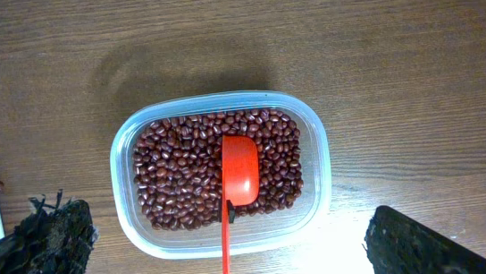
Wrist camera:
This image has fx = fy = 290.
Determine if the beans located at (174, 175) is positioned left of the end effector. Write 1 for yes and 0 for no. 1
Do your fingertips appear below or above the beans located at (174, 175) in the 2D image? below
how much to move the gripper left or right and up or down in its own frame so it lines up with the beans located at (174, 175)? 0.047m to the left / 0.067m down
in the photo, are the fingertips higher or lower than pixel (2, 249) higher
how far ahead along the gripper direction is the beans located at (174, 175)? 0.112m
